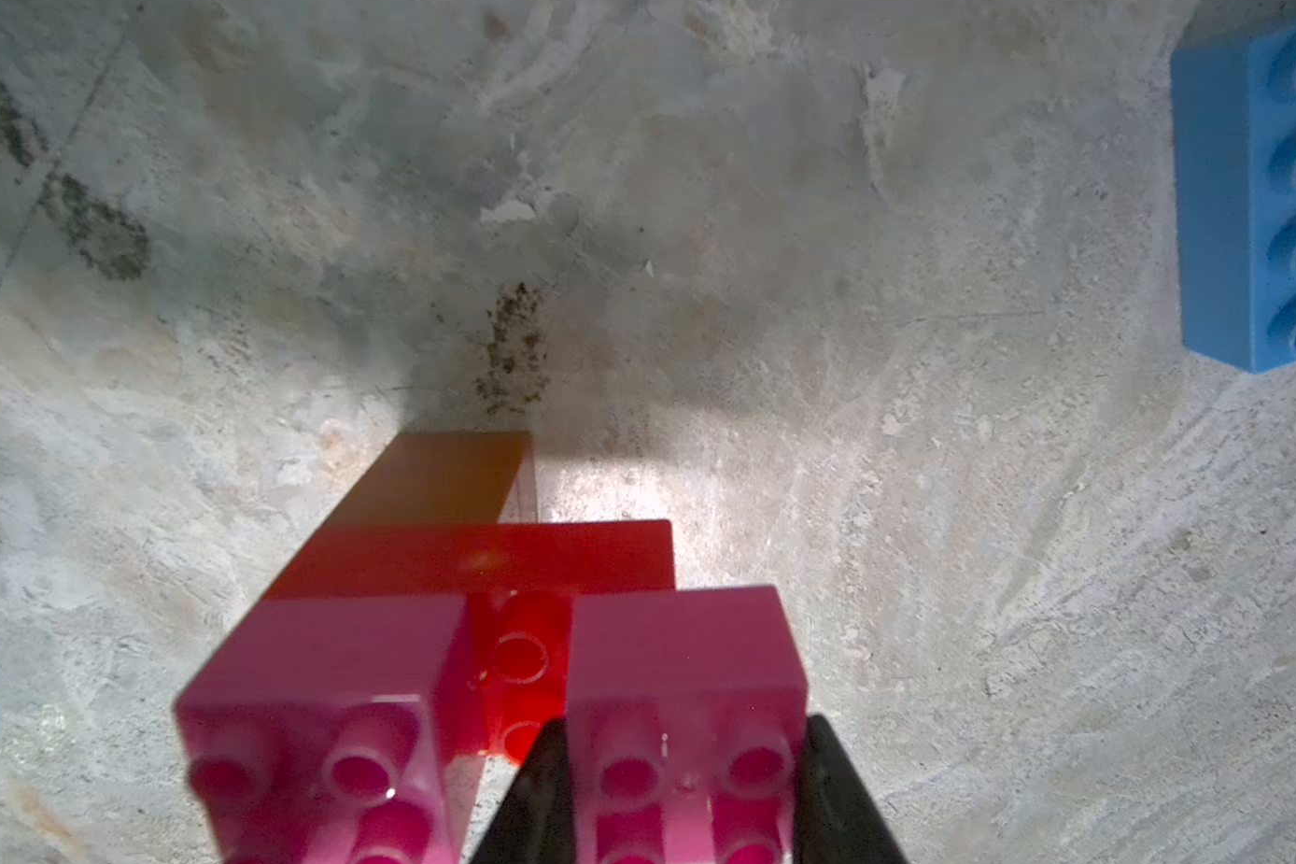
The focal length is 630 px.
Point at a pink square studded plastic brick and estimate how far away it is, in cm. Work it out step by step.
Pixel: (687, 690)
Edge pixels: (570, 748), (802, 737)
Span in pixels = sqrt((802 - 570)**2 + (748 - 737)**2) = 232 px
Actual span ~ 3.0 cm
Depth = focal length * actual span / span in pixels = 630 * 3.0 / 232 = 8.1 cm
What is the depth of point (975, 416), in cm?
15.4
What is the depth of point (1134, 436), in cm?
15.8
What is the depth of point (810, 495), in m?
0.16
